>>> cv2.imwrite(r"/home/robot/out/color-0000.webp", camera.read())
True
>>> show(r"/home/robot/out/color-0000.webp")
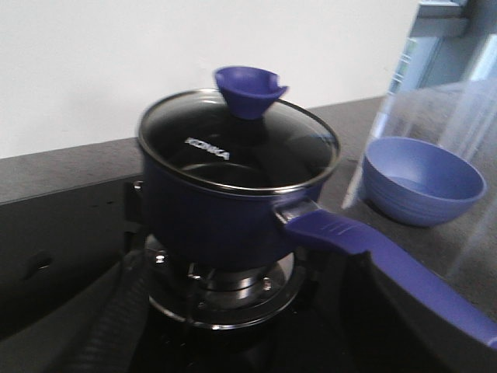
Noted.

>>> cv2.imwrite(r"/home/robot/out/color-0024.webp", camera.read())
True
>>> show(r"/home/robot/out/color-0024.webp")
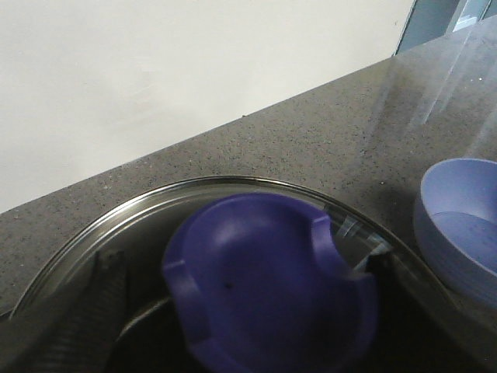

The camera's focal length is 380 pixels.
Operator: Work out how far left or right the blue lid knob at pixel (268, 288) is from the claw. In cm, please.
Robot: Roughly 0.6 centimetres right.
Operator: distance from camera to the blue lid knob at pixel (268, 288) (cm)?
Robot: Its depth is about 11.5 centimetres.
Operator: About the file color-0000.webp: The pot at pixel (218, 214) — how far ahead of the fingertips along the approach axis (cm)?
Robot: About 14.3 centimetres.
